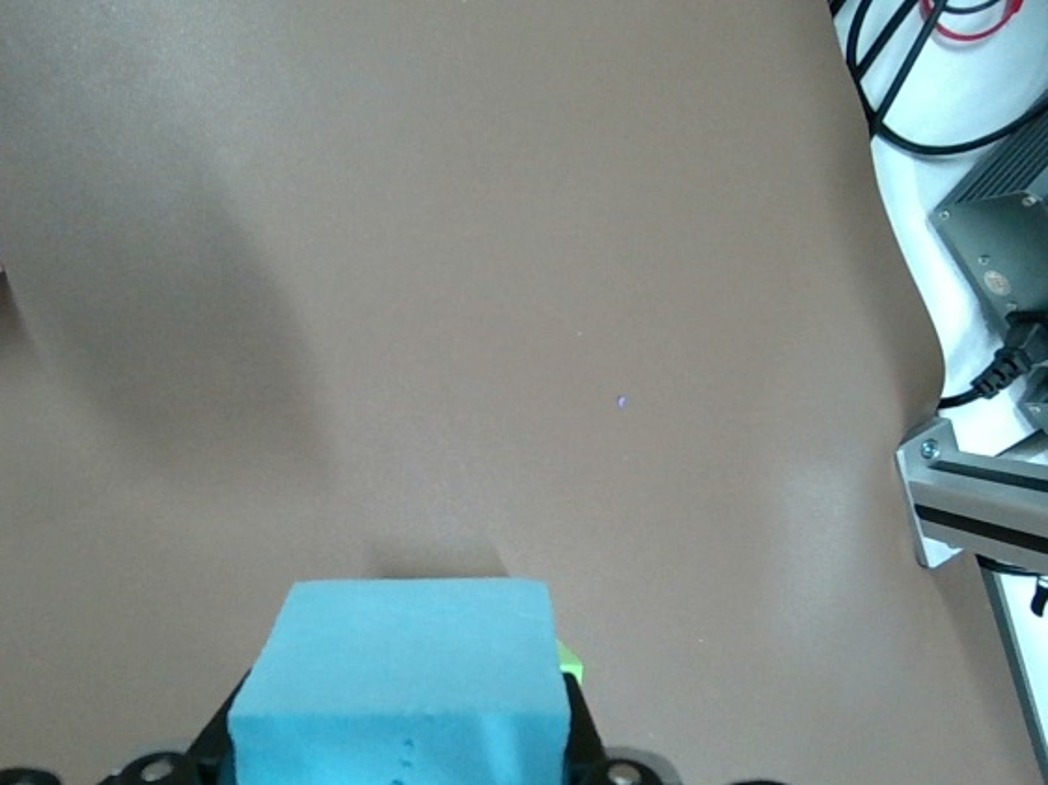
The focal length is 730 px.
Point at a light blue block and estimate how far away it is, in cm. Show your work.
Position in the image: (399, 718)
Endpoints: (234, 737), (565, 737)
Size in pixels = 565 - 234 = 331 px
Actual size: about 5.6 cm
Depth = focal length * actual size / size in pixels = 730 * 5.6 / 331 = 12.4 cm
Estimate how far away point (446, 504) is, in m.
0.34
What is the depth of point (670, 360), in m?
0.36
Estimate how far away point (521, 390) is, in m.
0.34
